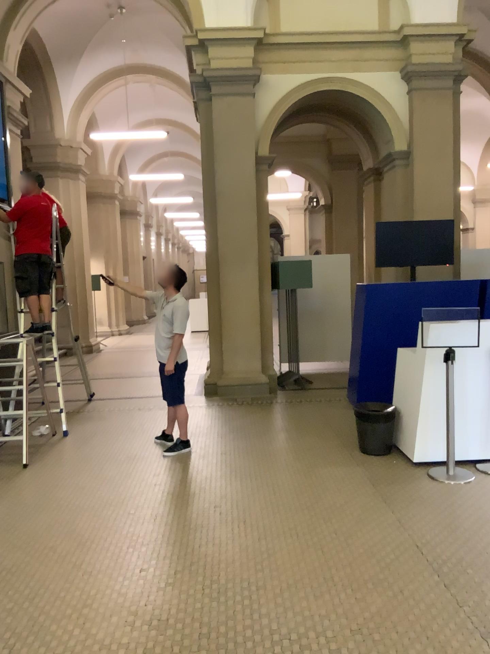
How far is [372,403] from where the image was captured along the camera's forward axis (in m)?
4.84

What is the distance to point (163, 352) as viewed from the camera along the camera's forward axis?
4.95 metres

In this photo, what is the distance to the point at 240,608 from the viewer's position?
2605 mm

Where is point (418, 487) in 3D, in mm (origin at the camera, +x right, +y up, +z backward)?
(1260, -1188, -3990)

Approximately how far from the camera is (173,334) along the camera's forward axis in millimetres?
4879

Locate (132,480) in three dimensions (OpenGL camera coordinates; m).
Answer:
(-0.89, -1.22, -4.31)

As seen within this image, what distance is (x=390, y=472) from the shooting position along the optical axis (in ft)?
14.1

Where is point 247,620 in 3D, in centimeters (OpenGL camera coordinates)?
(1, -136, -251)

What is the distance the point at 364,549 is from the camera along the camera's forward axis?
10.2ft

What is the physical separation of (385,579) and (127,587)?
4.34 feet

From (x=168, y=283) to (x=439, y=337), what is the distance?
2.33m

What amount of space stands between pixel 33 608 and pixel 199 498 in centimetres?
144

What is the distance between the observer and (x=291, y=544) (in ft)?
10.5

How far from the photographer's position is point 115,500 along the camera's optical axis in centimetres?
392

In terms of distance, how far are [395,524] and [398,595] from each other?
0.78m

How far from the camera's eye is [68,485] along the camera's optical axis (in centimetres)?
423

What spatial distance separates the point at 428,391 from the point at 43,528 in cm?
294
